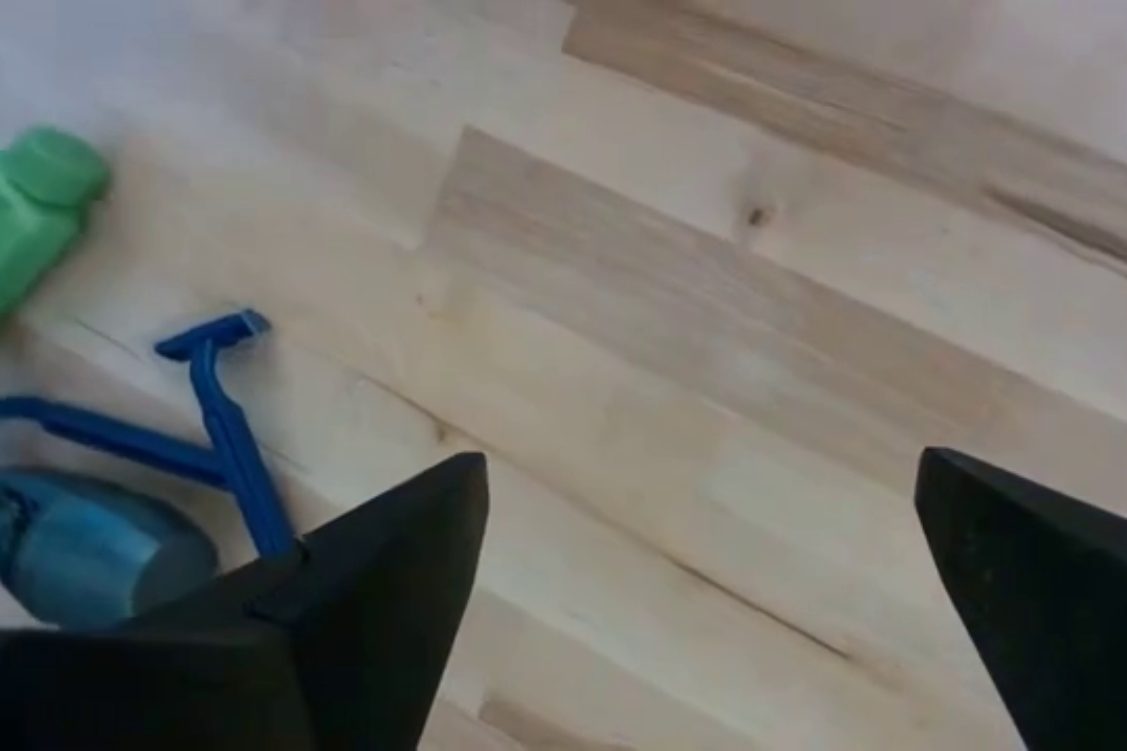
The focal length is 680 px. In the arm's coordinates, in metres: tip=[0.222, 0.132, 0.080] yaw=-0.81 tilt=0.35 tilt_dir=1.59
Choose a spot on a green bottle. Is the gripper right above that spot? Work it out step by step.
Green bottle: at (46, 174)
Spot straight below the gripper: (772, 400)
Gap right in the picture ~ -0.249 m
Gap up in the picture ~ 0.070 m
Picture right, in the arm's axes = (cos(yaw), sin(yaw)) = (cos(-0.81), sin(-0.81)) = (0.689, -0.724)
Picture up, in the arm's axes = (-sin(yaw), cos(yaw)) = (0.724, 0.689)
Move = gap right * picture right + gap up * picture up = -0.249 * (0.689, -0.724) + 0.070 * (0.724, 0.689) = (-0.121, 0.229) m
Goal = tip + move = (0.222, 0.132) + (-0.121, 0.229) = (0.101, 0.361) m
Length of the move = sqrt((-0.121)**2 + 0.229**2) = 0.259 m
Lined up (within 0.02 m)? 0.259 >= 0.02, so no
